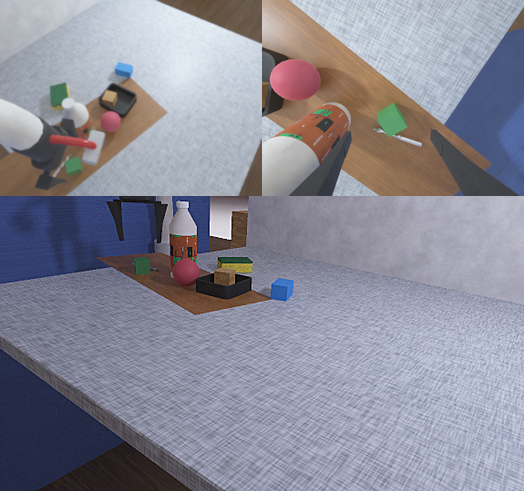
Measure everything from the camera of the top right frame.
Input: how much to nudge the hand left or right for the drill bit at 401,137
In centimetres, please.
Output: 2.8 centimetres right
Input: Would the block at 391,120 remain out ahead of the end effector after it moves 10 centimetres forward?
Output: nope
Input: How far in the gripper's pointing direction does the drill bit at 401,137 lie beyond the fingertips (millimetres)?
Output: about 72 millimetres
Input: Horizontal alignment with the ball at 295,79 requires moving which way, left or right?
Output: left
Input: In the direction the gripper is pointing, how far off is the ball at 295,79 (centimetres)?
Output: about 3.2 centimetres
